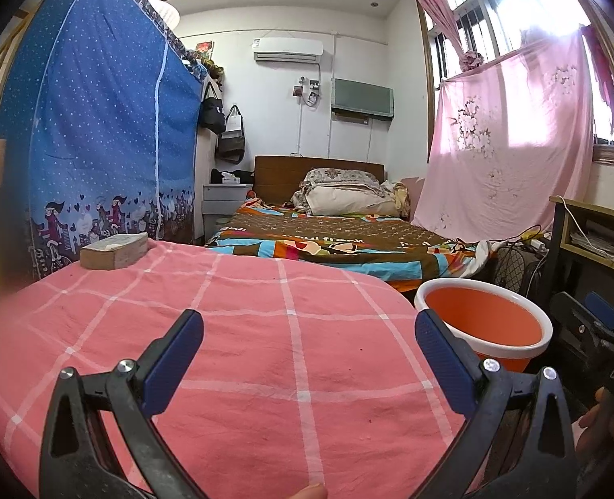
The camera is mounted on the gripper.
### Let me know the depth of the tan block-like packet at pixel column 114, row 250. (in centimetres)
30.1 cm

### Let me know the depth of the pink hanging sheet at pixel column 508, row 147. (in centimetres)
93.3 cm

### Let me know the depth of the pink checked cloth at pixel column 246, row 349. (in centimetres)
18.6 cm

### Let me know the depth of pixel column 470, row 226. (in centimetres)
128.6 cm

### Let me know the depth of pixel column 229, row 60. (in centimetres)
217.6 cm

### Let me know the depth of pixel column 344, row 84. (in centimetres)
230.8 cm

